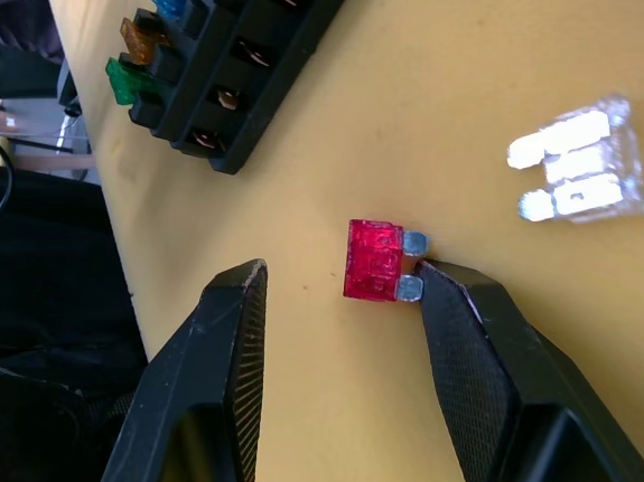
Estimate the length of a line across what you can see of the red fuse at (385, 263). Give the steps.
Physical size ≈ 1.7 cm
Edge pixels: (382, 300), (389, 223)
Size in pixels = √((389 − 382)² + (300 − 223)²) = 77 px
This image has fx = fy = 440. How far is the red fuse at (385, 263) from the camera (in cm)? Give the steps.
Distance from the camera = focal length × physical size ÷ size in pixels = 440 × 1.7 ÷ 77 = 9.7 cm
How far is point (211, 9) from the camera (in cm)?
11.5
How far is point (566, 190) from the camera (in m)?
0.074
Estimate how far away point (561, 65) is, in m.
0.077
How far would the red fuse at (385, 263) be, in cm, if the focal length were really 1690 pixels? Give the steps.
Distance from the camera = focal length × physical size ÷ size in pixels = 1690 × 1.7 ÷ 77 = 37.3 cm
